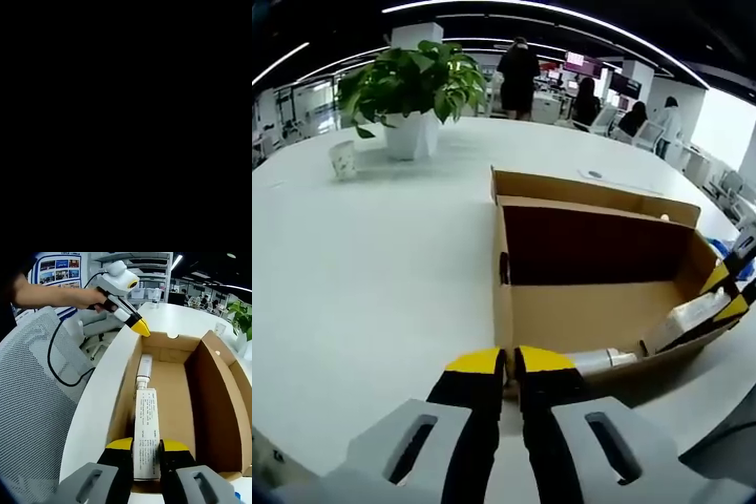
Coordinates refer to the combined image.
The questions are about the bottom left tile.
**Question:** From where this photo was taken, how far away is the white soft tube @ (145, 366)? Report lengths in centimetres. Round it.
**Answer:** Around 25cm.

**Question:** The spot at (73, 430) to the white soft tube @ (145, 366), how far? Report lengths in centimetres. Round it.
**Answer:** Around 21cm.

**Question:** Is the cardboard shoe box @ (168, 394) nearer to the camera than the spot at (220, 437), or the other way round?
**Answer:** The spot at (220, 437).

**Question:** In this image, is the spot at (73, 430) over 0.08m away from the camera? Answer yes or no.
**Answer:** Yes.

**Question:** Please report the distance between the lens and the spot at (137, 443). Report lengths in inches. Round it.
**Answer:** Around 4in.

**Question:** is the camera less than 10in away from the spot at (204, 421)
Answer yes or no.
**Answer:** Yes.

